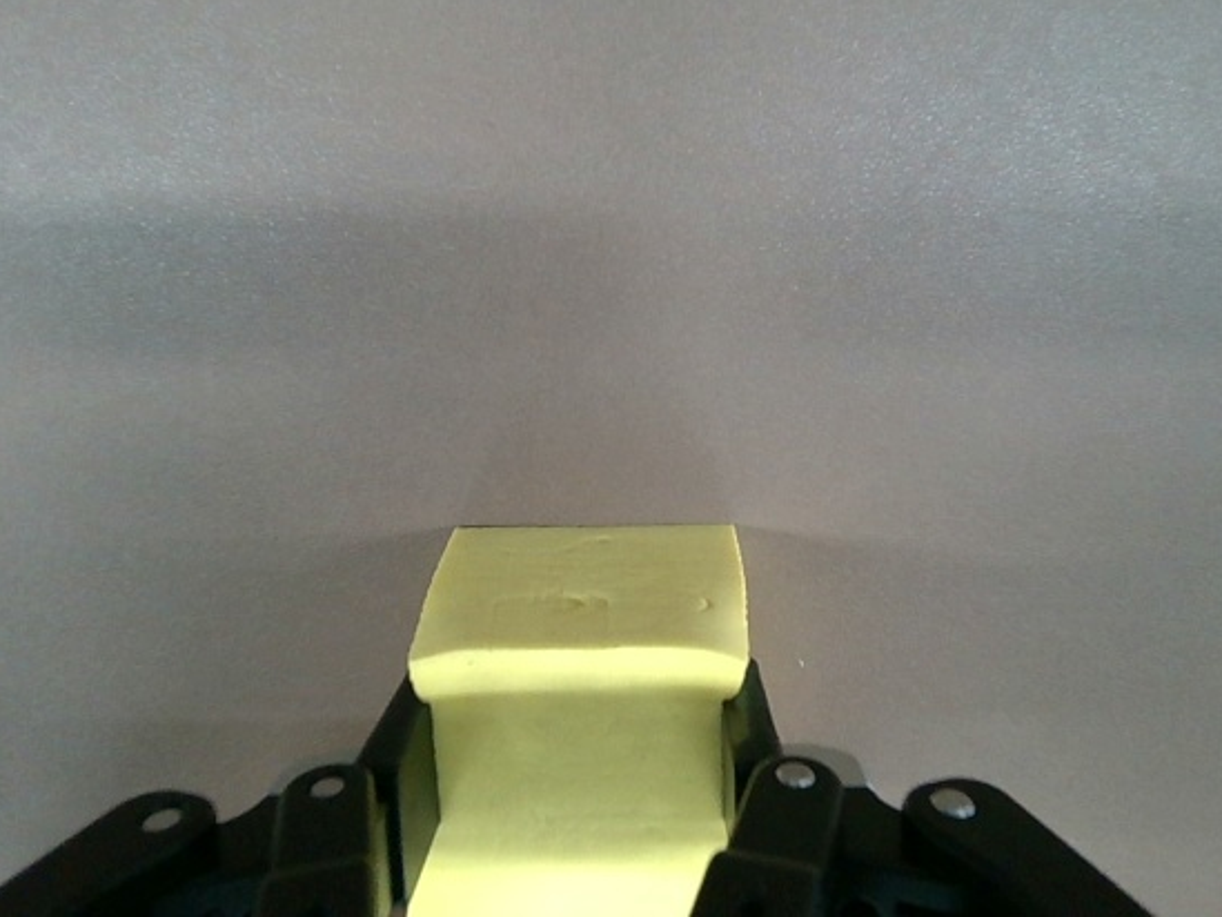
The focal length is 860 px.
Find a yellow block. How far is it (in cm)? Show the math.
Pixel: (577, 662)
Edge pixels: (435, 721), (720, 721)
Size in pixels = 720 − 435 = 285 px
Physical size ≈ 4.5 cm
Distance = focal length × physical size / size in pixels = 860 × 4.5 / 285 = 13.6 cm
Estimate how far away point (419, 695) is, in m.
0.140
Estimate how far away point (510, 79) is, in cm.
17.5
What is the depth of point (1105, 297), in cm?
18.2
